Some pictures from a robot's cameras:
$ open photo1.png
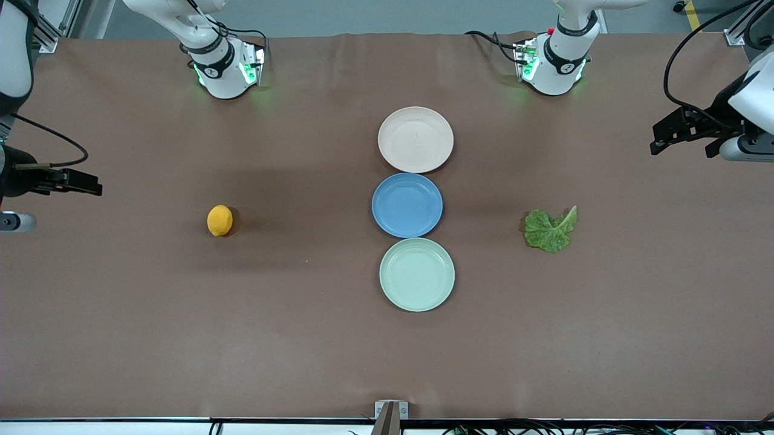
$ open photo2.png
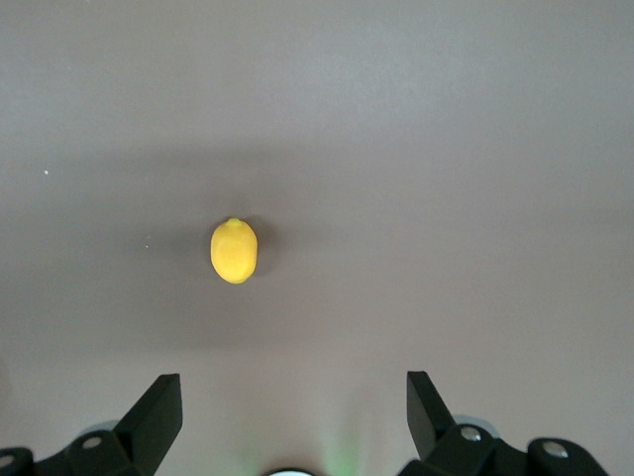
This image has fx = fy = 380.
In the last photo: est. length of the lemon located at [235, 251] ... 4 inches.
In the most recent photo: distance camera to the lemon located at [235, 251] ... 20 inches.
